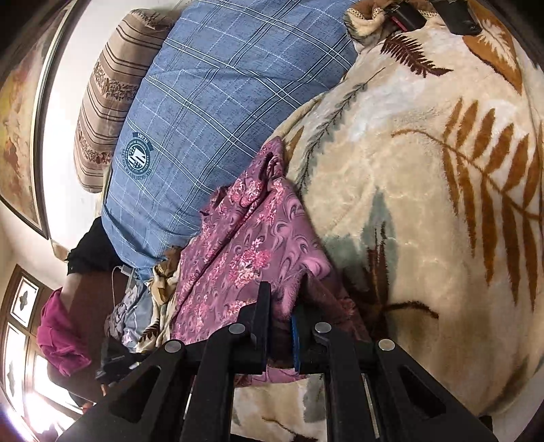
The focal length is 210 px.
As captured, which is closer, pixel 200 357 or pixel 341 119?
pixel 200 357

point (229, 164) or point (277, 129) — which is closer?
point (277, 129)

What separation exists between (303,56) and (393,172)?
366 mm

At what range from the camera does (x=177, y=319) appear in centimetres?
40.8

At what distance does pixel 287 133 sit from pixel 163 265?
0.55m

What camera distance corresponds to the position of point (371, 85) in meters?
0.18

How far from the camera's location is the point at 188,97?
0.39m

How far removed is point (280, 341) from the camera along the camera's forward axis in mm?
88

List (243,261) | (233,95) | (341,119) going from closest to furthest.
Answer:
(341,119) < (243,261) < (233,95)

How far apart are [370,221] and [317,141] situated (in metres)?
0.14

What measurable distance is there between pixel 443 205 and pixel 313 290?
0.09 meters

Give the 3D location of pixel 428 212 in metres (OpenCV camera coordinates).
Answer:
(0.085, -0.010, 0.092)

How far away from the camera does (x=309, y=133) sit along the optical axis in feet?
0.85

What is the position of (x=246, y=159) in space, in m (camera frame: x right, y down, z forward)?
(-0.066, -0.167, 0.468)

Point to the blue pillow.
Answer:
(221,102)

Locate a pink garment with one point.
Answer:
(58, 336)

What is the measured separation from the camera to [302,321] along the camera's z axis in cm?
8.6

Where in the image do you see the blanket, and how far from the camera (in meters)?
(425, 204), 0.094 meters

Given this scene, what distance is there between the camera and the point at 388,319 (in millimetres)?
99

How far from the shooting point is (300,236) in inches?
7.00
